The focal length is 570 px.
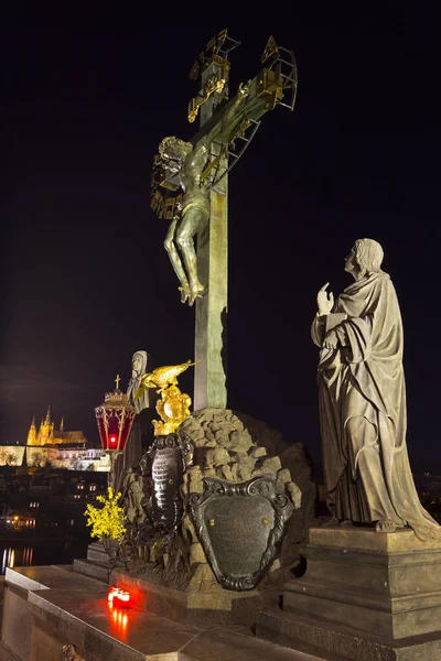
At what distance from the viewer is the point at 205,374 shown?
29.2ft

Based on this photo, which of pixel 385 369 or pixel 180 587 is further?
pixel 180 587

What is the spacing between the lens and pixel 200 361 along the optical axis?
9078mm

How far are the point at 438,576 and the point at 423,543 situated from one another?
0.98 ft

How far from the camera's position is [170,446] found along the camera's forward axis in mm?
7871

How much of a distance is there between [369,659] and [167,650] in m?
1.86

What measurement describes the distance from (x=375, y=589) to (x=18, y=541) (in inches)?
1139

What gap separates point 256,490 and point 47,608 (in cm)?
311

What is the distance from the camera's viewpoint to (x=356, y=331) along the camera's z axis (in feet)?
17.5

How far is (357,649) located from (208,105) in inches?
354

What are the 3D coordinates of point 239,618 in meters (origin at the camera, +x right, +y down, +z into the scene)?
(0.21, 3.10, 6.18)

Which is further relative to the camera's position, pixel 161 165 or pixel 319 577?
pixel 161 165

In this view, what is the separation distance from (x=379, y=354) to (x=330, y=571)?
2008 mm

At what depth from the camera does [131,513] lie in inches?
335

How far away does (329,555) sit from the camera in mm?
5191

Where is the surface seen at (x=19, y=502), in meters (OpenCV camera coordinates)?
(-15.21, 13.04, 43.38)

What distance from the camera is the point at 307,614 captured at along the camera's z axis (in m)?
5.07

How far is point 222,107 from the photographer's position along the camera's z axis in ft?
33.3

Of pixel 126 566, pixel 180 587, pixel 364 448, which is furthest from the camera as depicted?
pixel 126 566

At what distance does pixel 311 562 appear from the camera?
5336mm

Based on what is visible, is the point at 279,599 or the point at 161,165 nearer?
the point at 279,599

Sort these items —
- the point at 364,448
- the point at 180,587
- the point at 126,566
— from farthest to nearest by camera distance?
1. the point at 126,566
2. the point at 180,587
3. the point at 364,448

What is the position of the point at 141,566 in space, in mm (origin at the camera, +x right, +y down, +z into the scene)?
(-1039, 3117, 7562)
